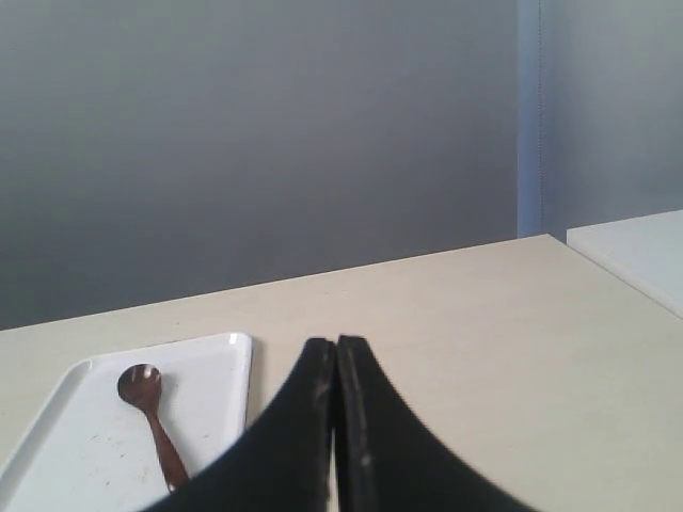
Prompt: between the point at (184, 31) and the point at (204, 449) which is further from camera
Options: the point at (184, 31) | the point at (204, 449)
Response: the point at (184, 31)

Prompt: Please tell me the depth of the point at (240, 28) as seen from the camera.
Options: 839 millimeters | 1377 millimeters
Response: 839 millimeters

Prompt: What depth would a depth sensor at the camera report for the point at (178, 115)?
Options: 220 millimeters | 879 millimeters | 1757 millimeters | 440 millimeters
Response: 879 millimeters

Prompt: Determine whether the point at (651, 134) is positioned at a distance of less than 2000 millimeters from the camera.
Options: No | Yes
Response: Yes

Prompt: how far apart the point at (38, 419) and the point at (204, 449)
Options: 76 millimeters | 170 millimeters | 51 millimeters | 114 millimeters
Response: 170 millimeters

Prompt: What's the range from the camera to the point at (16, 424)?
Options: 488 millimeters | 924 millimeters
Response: 488 millimeters

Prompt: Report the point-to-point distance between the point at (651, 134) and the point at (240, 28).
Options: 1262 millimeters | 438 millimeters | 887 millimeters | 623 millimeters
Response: 623 millimeters

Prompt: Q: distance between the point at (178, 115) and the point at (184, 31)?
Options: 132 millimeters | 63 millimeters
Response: 132 millimeters

